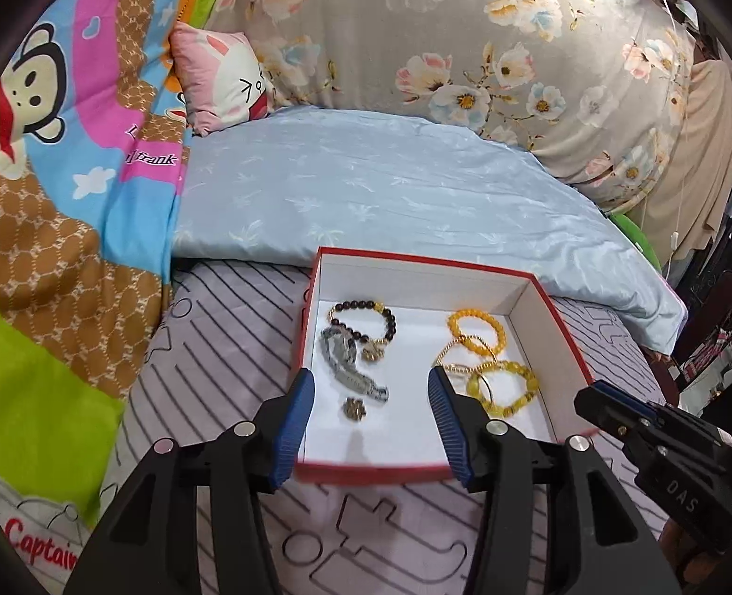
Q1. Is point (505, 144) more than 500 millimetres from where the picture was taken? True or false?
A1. True.

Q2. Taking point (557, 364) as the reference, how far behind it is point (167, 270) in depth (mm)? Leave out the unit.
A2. 41

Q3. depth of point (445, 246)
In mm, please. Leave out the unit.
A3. 338

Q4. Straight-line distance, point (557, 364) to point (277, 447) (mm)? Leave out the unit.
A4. 257

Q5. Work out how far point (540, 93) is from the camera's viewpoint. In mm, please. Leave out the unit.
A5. 715

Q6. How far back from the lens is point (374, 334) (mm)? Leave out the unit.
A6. 266

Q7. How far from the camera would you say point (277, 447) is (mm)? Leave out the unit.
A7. 71

